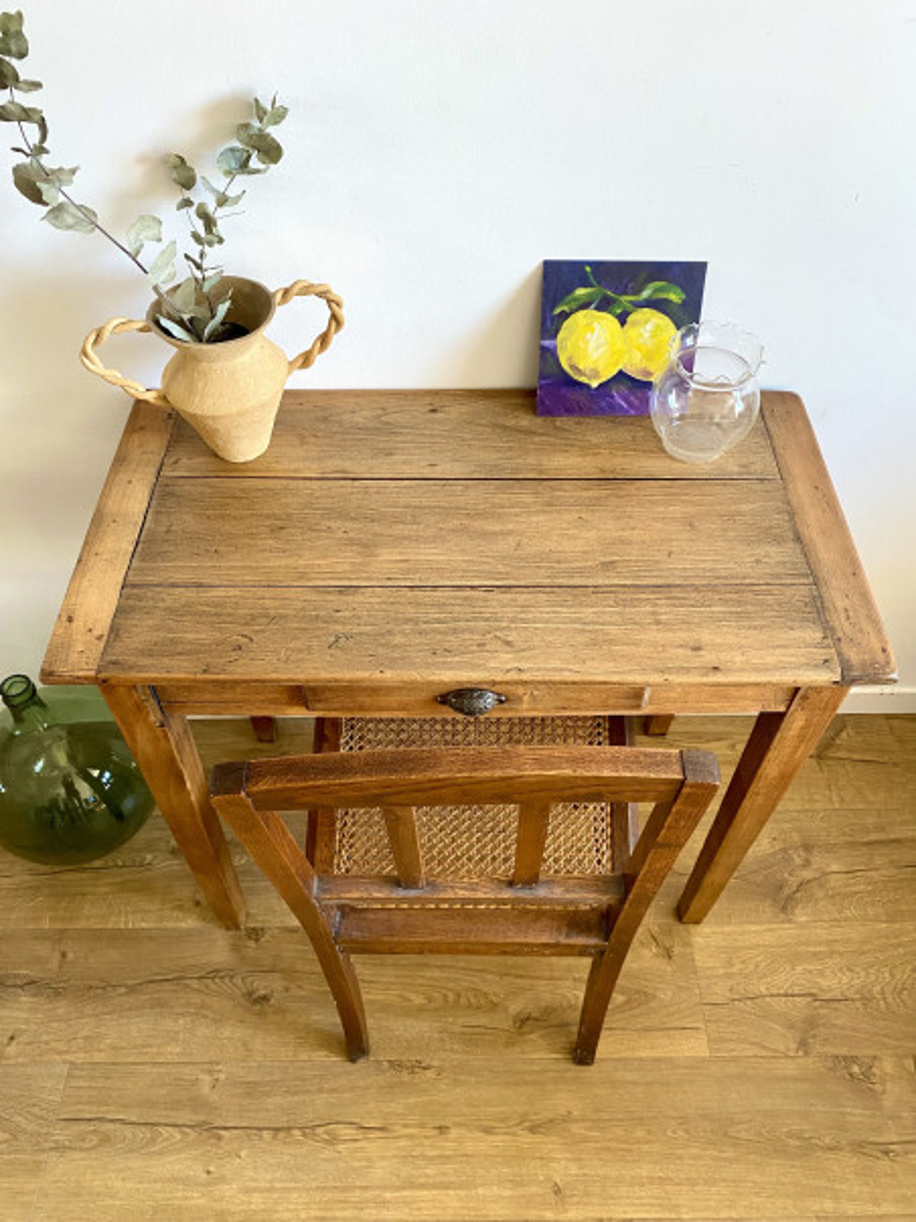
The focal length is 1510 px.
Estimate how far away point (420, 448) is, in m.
1.723
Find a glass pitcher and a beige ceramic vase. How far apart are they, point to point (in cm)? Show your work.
Glass pitcher: at (708, 392), depth ≈ 171.7 cm
Beige ceramic vase: at (225, 367), depth ≈ 157.6 cm
Offset in the image plane ≈ 52.6 cm
Depth offset = 171.7 - 157.6 = 14.1 cm
Total distance = √(offset in the image plane² + depth offset²) = √(52.6² + 14.1²) = 54.5 cm
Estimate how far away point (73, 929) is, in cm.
209.9
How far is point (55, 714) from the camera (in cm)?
201.6
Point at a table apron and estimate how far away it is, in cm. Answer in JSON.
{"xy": [426, 698], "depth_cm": 158.0}
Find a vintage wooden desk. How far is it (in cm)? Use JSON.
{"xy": [469, 586], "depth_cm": 159.6}
